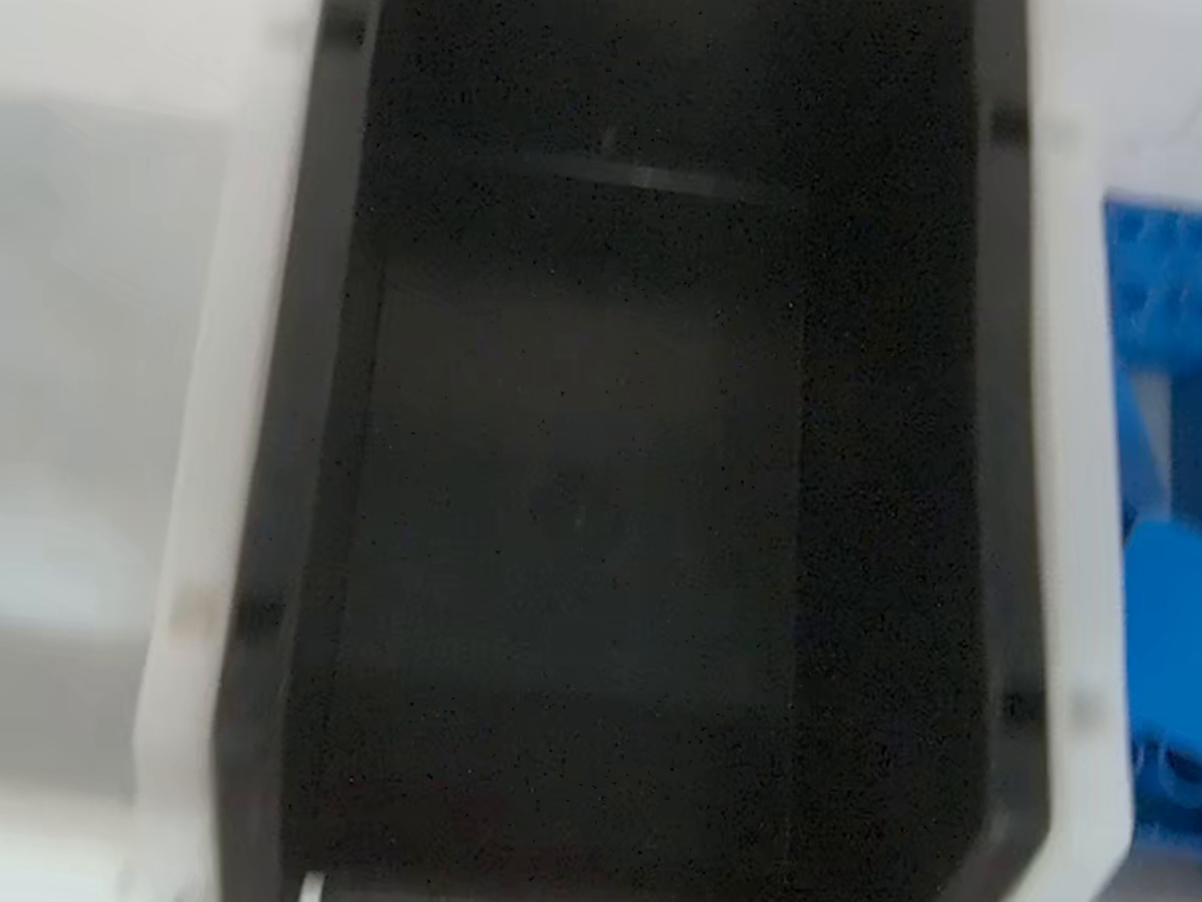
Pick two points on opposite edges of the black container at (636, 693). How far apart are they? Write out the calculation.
Actual size ≈ 11.7 cm
Edge pixels: (268, 407), (1032, 517)
Apparent size = √((1032 - 268)² + (517 - 407)²) = 772 px
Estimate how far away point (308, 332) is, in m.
0.162
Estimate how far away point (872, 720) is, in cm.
19.3
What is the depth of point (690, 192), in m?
0.255
